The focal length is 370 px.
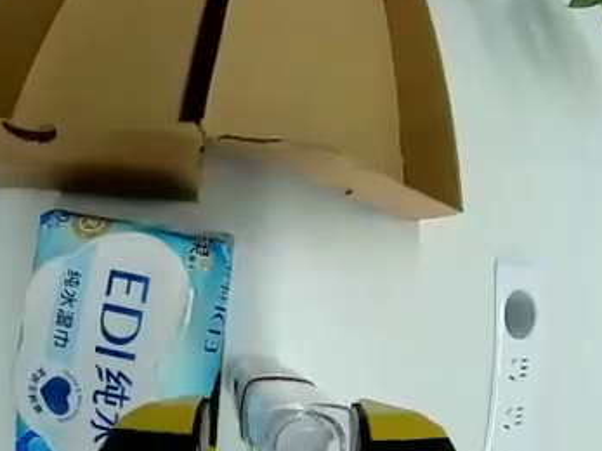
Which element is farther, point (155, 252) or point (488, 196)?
point (488, 196)

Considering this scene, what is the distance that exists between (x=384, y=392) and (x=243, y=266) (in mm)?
123

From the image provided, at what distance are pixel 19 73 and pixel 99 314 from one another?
0.199 metres

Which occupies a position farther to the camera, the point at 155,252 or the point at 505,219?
the point at 505,219

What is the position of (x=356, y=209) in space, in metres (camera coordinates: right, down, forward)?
(0.037, -0.011, 0.243)

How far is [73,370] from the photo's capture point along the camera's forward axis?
11.8 centimetres

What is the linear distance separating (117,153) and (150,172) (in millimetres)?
24

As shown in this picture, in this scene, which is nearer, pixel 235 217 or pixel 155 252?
pixel 155 252

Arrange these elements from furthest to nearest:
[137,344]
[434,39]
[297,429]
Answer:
[434,39], [137,344], [297,429]

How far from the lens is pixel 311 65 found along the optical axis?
0.195m

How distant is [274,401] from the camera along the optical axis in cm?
9.6

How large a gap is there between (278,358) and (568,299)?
0.285 m

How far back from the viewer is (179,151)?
0.147 m

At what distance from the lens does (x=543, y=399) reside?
0.251 m

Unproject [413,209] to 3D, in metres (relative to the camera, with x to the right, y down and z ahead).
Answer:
(0.067, -0.010, 0.211)

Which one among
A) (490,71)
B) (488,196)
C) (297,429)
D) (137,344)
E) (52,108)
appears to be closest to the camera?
(297,429)

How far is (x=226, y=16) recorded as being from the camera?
147mm

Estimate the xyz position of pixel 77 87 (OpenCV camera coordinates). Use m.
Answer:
(-0.155, -0.098, 0.209)

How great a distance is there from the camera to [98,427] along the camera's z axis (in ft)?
0.376

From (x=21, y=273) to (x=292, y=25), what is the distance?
0.723 feet

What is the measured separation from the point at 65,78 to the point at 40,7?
0.224 feet

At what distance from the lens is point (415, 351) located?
230 mm

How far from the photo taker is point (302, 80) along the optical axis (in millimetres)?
186
